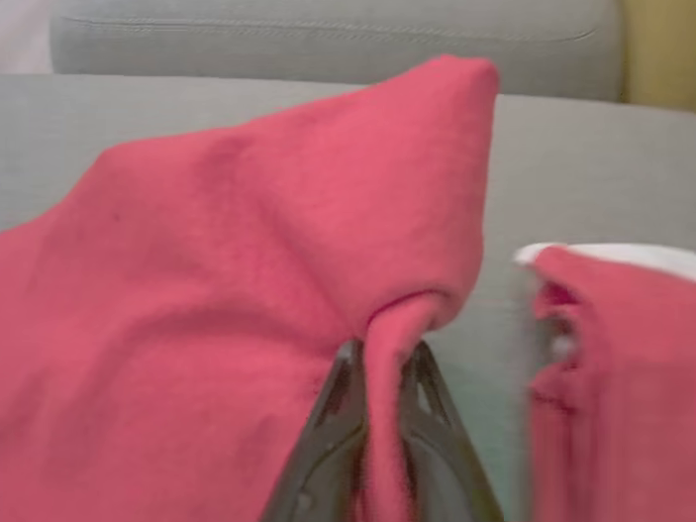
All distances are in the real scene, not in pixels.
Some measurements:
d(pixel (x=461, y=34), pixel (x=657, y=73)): 162 mm
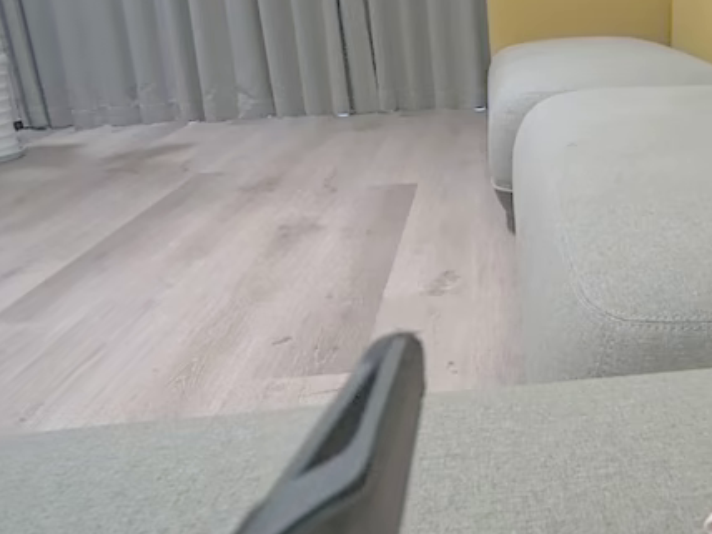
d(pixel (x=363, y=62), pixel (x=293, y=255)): 1930 mm
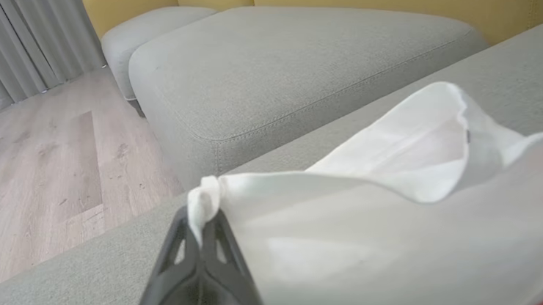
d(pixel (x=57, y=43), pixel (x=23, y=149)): 1584 mm
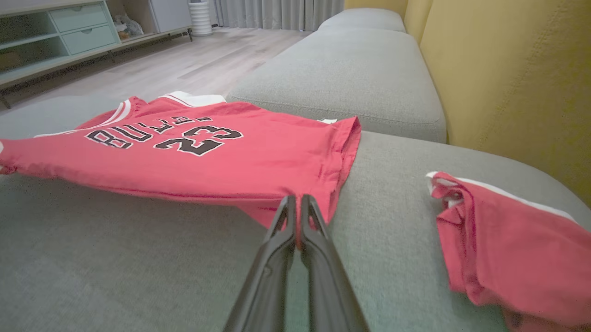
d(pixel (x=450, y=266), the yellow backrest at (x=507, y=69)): 405 mm
